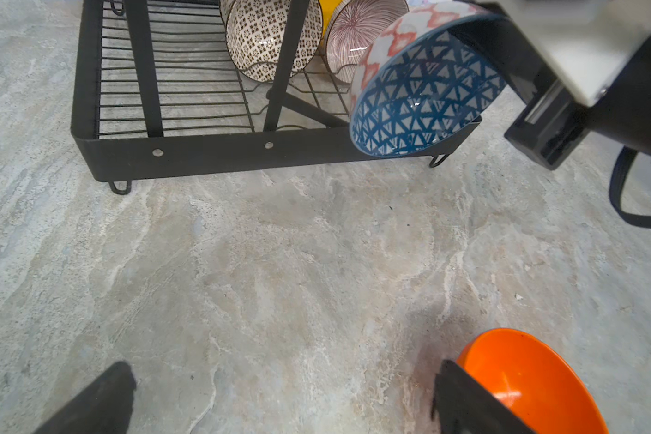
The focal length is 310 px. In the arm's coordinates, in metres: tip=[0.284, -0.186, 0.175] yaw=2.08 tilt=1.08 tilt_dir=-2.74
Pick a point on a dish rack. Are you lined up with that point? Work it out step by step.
Dish rack: at (139, 62)
Going straight down, the gripper lands at: (236, 409)
Error right in the picture ≈ -0.085 m
Error up in the picture ≈ 0.168 m
Picture right, in the arm's axes = (cos(yaw), sin(yaw)) = (cos(2.08), sin(2.08)) = (-0.487, 0.873)
Picture up, in the arm's axes = (-sin(yaw), cos(yaw)) = (-0.873, -0.487)
Move = error right · picture right + error up · picture up = -0.085 · (-0.487, 0.873) + 0.168 · (-0.873, -0.487) = (-0.105, -0.156) m
Goal = tip + move = (0.284, -0.186) + (-0.105, -0.156) = (0.179, -0.342) m
Length of the move = √((-0.105)² + (-0.156)²) = 0.188 m
Lined up (within 0.02 m)? 0.188 ≥ 0.02, so no
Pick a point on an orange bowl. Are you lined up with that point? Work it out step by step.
Orange bowl: at (509, 360)
Going straight down, the gripper lands at: (236, 409)
Error right in the picture ≈ 0.211 m
Error up in the picture ≈ 0.029 m
Picture right, in the arm's axes = (cos(yaw), sin(yaw)) = (cos(2.08), sin(2.08)) = (-0.487, 0.873)
Picture up, in the arm's axes = (-sin(yaw), cos(yaw)) = (-0.873, -0.487)
Move = error right · picture right + error up · picture up = 0.211 · (-0.487, 0.873) + 0.029 · (-0.873, -0.487) = (-0.128, 0.170) m
Goal = tip + move = (0.284, -0.186) + (-0.128, 0.170) = (0.156, -0.016) m
Length of the move = √((-0.128)² + 0.170²) = 0.213 m
Lined up (within 0.02 m)? 0.213 ≥ 0.02, so no
